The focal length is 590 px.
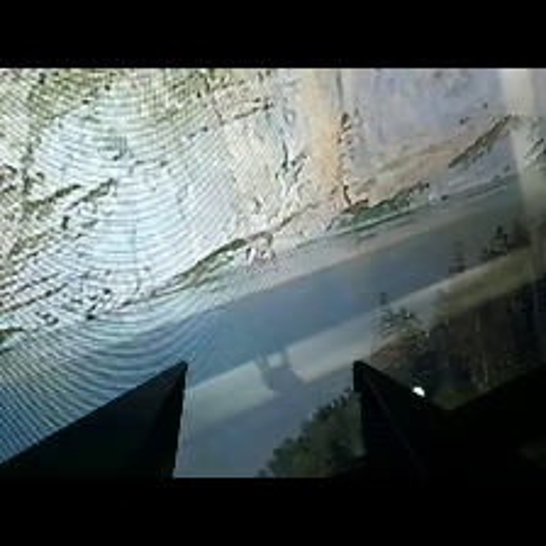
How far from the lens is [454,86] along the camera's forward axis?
0.294 meters

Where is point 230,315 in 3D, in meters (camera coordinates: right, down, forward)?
(-0.011, 0.015, 0.271)

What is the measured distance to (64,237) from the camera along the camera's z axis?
24.5cm

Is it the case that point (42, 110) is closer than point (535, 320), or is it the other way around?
point (42, 110)

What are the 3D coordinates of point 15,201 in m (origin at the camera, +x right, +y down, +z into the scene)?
(-0.097, -0.033, 0.237)

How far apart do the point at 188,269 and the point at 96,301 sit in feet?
0.139

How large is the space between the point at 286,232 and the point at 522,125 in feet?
0.474

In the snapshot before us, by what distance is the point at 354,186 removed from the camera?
0.284 m

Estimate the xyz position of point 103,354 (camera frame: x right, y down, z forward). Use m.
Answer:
(-0.066, 0.032, 0.255)

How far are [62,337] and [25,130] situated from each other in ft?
0.283

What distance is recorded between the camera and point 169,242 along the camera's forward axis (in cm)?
25.9

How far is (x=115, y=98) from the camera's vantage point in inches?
9.62

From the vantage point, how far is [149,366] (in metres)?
0.262

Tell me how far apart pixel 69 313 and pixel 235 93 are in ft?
0.394

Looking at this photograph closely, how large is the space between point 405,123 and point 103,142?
0.145 m

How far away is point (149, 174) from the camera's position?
0.252 m

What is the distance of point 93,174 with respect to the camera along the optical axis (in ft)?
0.804

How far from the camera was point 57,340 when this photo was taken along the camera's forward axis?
0.249m

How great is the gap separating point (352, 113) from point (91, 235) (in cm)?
13.4
